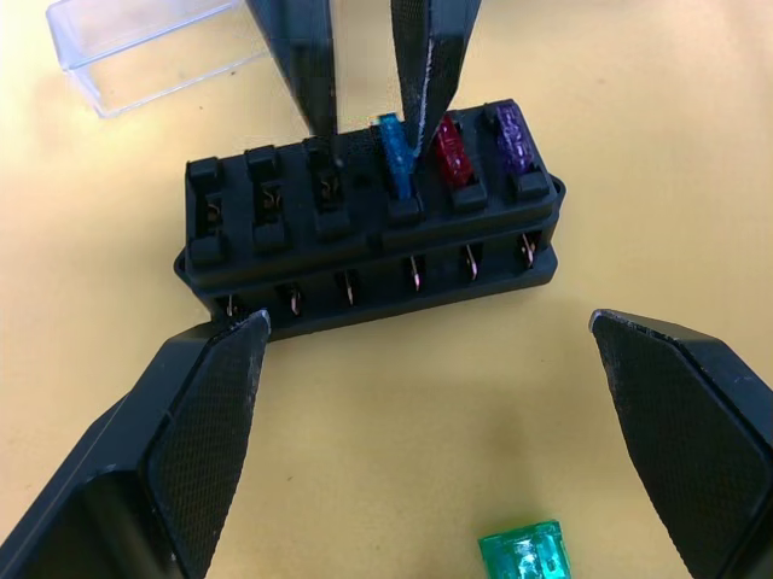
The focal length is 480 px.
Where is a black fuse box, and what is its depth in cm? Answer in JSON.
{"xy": [296, 234], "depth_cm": 11.4}
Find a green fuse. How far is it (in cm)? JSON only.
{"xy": [529, 551], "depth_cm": 10.1}
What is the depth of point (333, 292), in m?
0.123
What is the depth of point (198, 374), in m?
0.068
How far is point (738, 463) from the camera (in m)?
0.060
